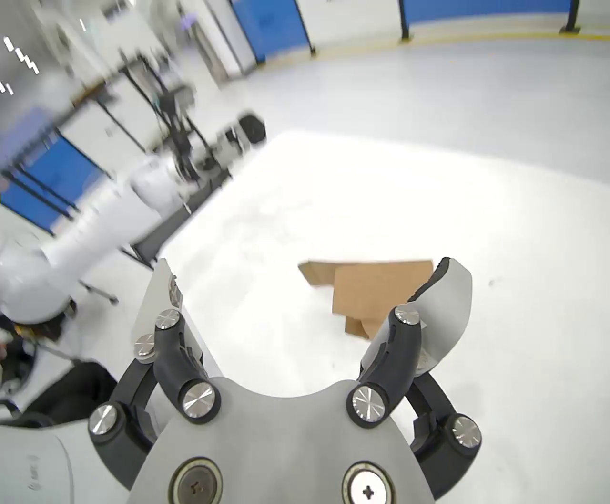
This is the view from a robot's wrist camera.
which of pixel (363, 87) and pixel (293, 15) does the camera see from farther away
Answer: Pixel (293, 15)
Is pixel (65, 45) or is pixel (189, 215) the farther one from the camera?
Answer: Pixel (65, 45)
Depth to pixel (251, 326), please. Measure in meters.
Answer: 0.4 meters
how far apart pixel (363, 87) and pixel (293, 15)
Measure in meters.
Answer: 1.7 meters
